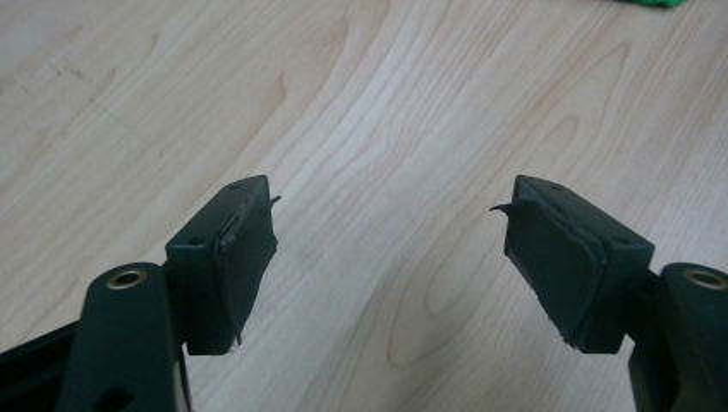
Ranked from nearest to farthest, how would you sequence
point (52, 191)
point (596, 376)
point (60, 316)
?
1. point (596, 376)
2. point (60, 316)
3. point (52, 191)

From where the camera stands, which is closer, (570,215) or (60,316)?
(570,215)

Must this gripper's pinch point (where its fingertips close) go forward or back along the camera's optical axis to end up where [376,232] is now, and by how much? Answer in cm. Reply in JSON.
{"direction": "forward", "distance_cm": 3.9}

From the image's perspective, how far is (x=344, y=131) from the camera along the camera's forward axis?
0.176m

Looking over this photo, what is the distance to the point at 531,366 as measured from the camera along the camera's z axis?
0.126 m

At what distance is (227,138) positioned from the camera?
18.4 cm

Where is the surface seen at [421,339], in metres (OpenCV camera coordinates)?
(0.021, 0.048, 0.134)

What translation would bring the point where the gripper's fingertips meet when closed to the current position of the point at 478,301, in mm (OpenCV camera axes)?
(32, 27, 23)

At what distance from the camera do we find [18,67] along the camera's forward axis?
9.02 inches

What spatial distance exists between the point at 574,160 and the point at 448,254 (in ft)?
0.219

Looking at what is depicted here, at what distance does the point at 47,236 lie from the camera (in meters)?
0.175

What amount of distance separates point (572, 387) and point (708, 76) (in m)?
0.147

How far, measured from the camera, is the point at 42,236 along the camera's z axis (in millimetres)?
175

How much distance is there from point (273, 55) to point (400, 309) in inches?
5.98

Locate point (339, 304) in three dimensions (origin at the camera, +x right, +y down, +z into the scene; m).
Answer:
(-0.010, 0.038, 0.143)

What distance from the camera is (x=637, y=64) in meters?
0.168

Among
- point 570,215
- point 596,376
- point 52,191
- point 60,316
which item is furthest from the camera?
point 52,191

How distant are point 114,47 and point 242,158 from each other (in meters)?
0.130

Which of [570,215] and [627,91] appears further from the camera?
[627,91]

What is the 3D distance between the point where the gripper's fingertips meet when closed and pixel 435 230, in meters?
0.041

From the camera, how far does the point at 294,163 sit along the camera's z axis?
0.565 ft

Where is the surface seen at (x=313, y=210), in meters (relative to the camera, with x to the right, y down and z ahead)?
(-0.022, 0.002, 0.161)

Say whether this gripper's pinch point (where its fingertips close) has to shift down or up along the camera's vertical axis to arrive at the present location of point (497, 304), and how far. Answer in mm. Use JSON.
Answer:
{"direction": "down", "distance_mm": 28}

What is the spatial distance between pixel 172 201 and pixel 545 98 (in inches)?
6.98

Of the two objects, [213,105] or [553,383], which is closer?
[553,383]

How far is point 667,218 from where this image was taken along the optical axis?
140mm

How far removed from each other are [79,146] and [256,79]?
10.0cm
